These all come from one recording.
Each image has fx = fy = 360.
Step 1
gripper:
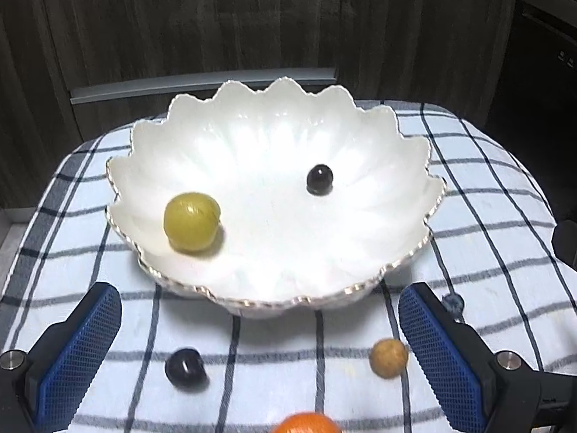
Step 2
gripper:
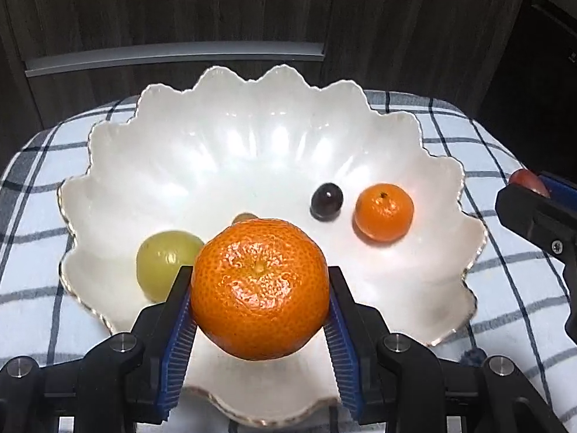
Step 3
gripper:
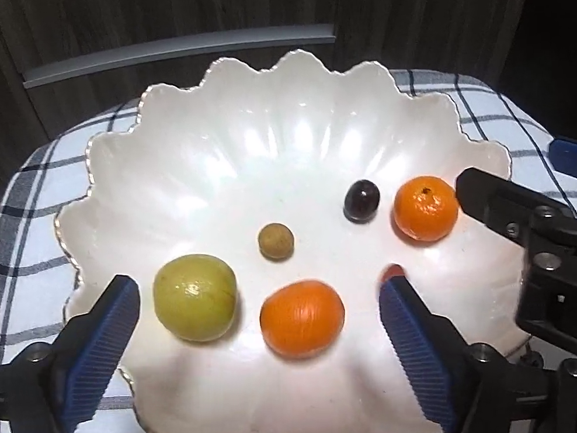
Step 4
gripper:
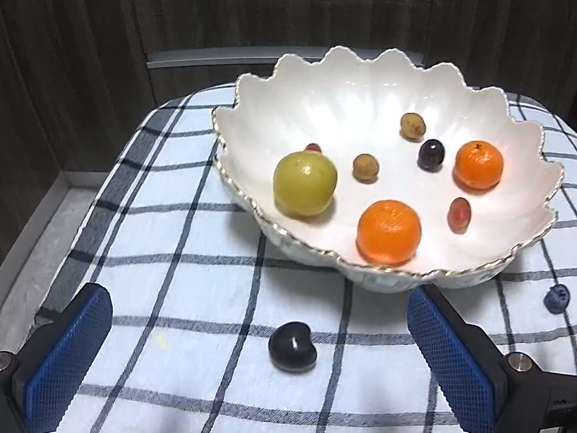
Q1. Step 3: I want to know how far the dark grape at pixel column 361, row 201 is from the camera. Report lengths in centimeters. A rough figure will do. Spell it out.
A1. Twenty-four centimetres.

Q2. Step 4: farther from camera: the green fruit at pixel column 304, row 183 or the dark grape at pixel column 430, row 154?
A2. The dark grape.

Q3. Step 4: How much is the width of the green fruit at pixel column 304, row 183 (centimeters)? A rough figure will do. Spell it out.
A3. Four centimetres.

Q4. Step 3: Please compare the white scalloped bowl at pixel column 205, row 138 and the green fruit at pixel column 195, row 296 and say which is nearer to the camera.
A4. The green fruit.

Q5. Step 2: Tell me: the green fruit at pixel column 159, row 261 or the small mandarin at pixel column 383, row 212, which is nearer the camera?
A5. The green fruit.

